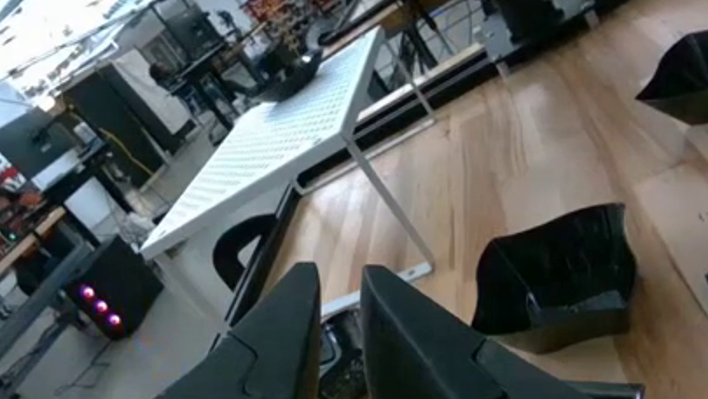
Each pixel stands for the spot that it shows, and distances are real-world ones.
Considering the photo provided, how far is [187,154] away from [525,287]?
193.90 inches

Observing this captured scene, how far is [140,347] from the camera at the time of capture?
315.6cm

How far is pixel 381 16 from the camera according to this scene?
5.773ft

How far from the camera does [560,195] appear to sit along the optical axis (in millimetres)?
447

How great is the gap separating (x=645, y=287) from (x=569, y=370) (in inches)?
2.55

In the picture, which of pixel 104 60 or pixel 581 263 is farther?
pixel 104 60

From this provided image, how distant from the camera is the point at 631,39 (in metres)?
0.58

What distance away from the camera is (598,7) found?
2.220 ft

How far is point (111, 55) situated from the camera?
4460 mm

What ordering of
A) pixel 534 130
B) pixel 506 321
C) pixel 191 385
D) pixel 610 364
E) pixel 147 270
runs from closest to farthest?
pixel 191 385
pixel 610 364
pixel 506 321
pixel 534 130
pixel 147 270

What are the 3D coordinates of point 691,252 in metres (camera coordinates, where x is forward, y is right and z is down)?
(0.331, 0.185, 0.029)

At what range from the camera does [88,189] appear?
406.0 centimetres

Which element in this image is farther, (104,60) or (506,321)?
(104,60)

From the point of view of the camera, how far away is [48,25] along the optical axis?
165.13 inches

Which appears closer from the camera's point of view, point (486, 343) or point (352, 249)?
point (486, 343)

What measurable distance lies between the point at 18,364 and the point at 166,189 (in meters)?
1.84

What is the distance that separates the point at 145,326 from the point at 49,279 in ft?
2.14

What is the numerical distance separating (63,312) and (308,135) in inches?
141.55

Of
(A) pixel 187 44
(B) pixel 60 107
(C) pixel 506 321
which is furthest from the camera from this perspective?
(A) pixel 187 44

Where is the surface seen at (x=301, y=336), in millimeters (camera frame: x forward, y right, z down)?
(74, -7, 18)

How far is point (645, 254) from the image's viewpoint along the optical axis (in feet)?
1.15

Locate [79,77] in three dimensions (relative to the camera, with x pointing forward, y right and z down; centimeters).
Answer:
(424.7, -216.5, -95.8)

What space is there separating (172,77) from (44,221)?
69.35 inches
